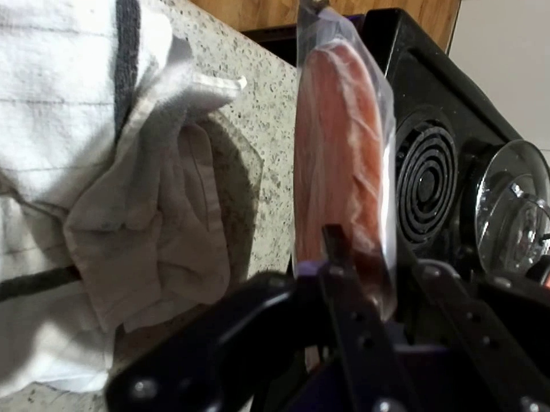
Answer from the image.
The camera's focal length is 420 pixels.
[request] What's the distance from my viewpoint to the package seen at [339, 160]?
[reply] 15.7 cm
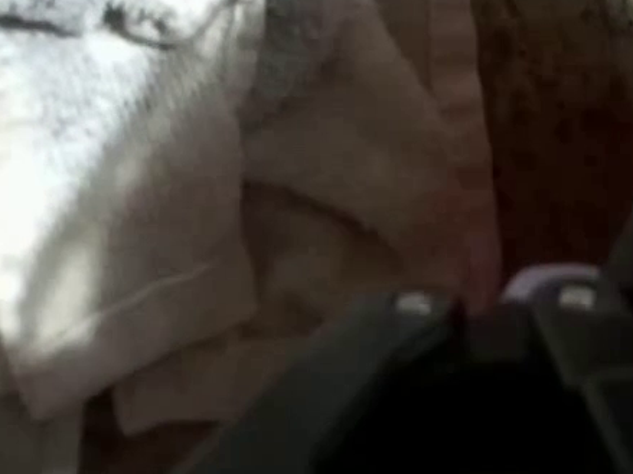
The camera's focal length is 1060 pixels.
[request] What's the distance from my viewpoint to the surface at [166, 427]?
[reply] 24.5 cm
